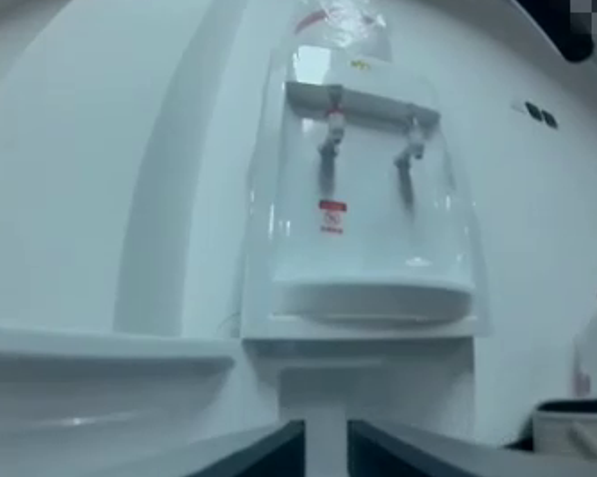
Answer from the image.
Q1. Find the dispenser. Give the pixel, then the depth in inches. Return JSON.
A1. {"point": [358, 195], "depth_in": 13.0}

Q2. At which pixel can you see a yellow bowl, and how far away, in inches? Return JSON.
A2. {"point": null, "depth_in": null}

